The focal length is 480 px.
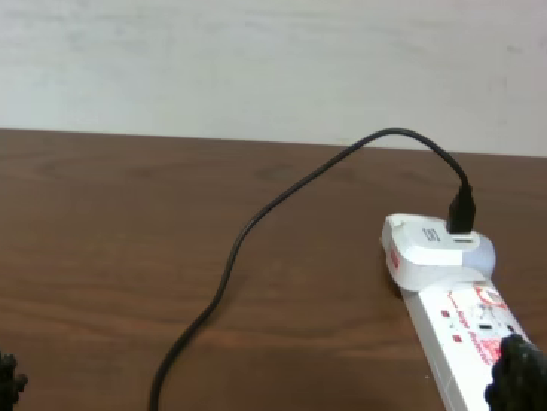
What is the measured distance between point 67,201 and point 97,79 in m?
0.191

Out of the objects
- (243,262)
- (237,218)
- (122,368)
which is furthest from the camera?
(237,218)

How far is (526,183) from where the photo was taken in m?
0.573

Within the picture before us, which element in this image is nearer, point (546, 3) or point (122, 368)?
point (122, 368)

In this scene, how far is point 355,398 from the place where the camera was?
0.955ft

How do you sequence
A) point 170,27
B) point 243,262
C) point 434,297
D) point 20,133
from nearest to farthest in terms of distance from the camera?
point 434,297 < point 243,262 < point 170,27 < point 20,133

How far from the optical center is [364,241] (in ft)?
1.438

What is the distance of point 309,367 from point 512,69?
0.467 m

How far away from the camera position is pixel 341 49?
0.575 meters

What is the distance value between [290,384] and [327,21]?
41.7cm

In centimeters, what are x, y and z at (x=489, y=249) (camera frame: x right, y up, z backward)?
(15.5, -3.2, -35.6)

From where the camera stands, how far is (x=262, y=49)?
571 mm

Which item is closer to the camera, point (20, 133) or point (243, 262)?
point (243, 262)

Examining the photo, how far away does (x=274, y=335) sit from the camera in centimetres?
33.1

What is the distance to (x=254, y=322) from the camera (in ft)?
1.119

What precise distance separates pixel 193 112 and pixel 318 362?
38.6 centimetres

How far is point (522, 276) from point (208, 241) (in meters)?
0.265

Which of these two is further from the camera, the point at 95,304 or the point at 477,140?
the point at 477,140

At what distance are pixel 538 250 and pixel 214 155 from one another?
35.0cm

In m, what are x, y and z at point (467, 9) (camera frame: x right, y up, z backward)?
(0.217, 0.220, -0.559)

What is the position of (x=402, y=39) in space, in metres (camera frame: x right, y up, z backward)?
(0.148, 0.192, -0.572)

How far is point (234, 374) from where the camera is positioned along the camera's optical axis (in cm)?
29.9

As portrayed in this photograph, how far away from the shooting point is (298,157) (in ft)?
1.931
